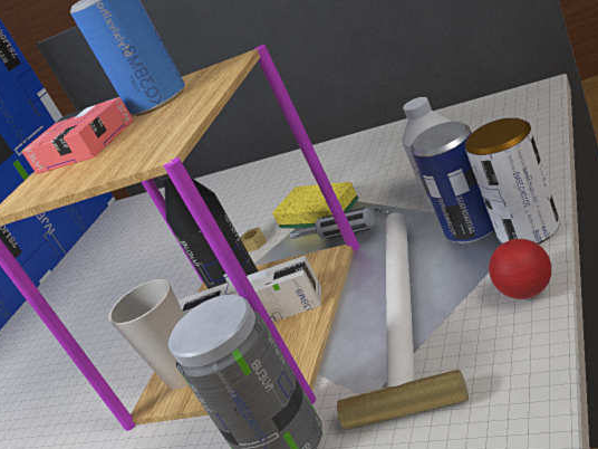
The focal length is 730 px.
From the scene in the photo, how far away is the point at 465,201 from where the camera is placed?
771 millimetres

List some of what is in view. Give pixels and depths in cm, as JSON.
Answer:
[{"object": "screwdriver", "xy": [333, 230], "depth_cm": 92.6}, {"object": "ball", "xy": [520, 268], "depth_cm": 65.5}, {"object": "sponge", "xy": [311, 204], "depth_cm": 98.3}, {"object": "hammer", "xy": [401, 352], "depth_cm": 66.1}]

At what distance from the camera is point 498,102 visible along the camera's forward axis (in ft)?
3.517

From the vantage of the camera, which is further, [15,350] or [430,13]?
[430,13]

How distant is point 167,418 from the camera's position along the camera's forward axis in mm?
764

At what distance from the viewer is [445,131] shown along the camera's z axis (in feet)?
2.534

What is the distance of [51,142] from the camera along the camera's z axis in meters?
0.696

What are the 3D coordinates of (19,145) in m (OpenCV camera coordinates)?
(-0.486, -0.137, 1.264)

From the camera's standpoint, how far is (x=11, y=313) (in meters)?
1.178

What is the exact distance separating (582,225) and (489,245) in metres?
0.574

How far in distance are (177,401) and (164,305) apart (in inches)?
4.28

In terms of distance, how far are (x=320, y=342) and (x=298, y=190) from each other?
335 mm

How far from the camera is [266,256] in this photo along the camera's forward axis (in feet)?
3.211

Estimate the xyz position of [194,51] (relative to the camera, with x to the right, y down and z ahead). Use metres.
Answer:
(-0.185, -0.306, 1.291)

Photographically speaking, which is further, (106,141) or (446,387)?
(106,141)

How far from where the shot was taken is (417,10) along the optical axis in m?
1.141

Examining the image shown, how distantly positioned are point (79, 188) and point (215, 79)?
0.194 meters
